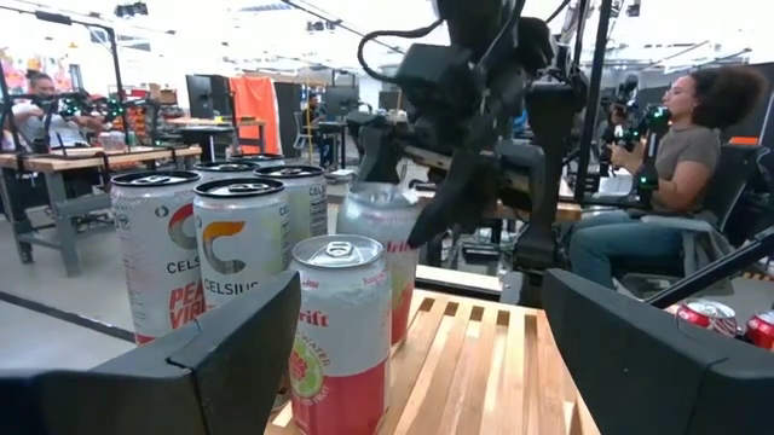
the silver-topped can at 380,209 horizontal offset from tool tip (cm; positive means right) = -2
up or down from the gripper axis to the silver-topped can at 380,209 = down
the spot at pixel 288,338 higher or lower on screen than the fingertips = lower
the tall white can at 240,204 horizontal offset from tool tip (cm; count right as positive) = -10
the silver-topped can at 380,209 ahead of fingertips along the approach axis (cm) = 17
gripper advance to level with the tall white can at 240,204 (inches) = 5
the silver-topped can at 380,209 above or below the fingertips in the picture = above
